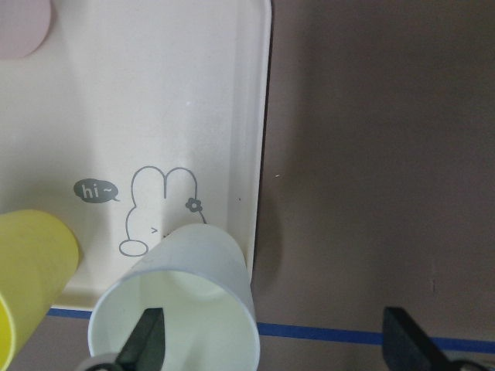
The tray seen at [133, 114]: left or right of the hand?
left

Give me the range from the camera to the tray.
8.5 inches

Which one, up or down in the camera frame, makes the tool point straight at the tray?
up

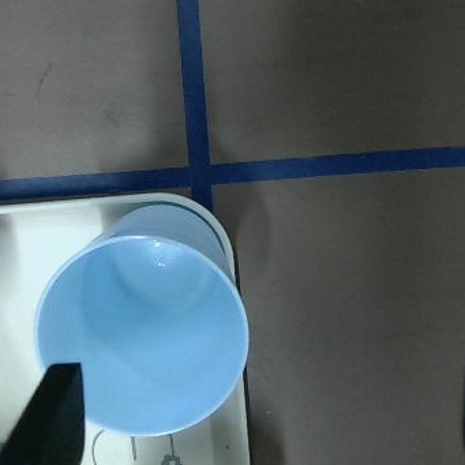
The tray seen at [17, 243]: left or right of the hand?
left

Give me the range from the camera to the tray.
12.0 inches

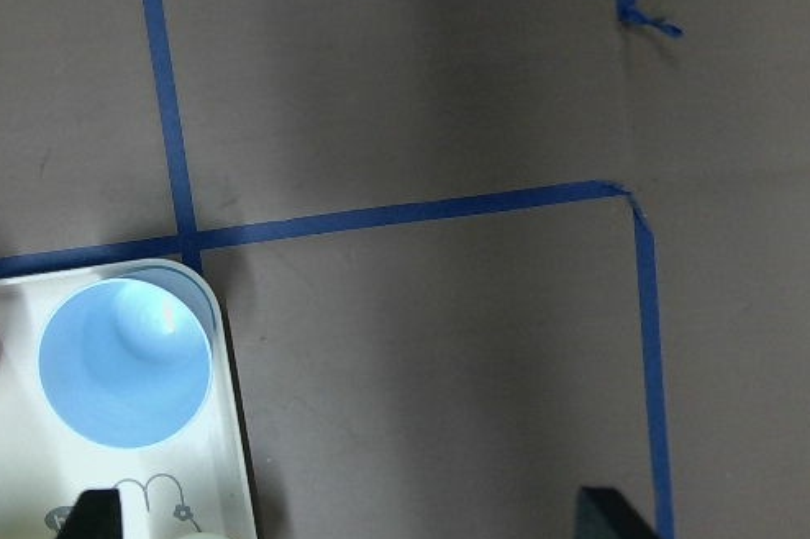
The tray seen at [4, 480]: left or right of the hand?
left

Give me the range from the camera to the tray.
16.7 inches

